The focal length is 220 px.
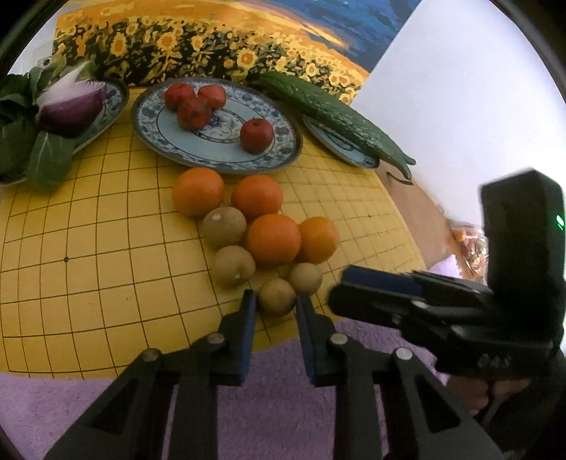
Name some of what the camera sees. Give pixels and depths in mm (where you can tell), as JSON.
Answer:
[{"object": "blue patterned plate", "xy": [283, 134], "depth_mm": 219}, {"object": "smaller plate", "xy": [339, 147]}, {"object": "cucumber", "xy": [336, 115], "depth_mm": 241}, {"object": "yellow grid mat", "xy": [88, 247], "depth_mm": 99}, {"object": "red onion", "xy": [71, 105]}]

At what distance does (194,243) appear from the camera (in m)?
0.134

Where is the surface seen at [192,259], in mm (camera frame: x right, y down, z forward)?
(-51, 11, 129)

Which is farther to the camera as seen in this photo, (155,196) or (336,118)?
(336,118)

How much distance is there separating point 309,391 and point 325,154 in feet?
0.846

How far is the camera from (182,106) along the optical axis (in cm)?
15.1

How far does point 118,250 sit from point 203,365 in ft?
0.305

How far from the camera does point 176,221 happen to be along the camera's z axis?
134 millimetres

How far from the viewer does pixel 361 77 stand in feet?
0.920

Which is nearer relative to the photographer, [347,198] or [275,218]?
[275,218]

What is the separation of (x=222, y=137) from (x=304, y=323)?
17.5cm

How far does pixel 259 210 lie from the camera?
13.6 centimetres

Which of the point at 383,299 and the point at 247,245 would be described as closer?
the point at 383,299

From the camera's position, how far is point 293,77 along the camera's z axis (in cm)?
22.9

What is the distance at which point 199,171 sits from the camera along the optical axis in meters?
0.127

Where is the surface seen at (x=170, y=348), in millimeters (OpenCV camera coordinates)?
(-57, 59, 99)

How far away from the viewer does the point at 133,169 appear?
0.135m

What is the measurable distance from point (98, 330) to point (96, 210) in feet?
0.261
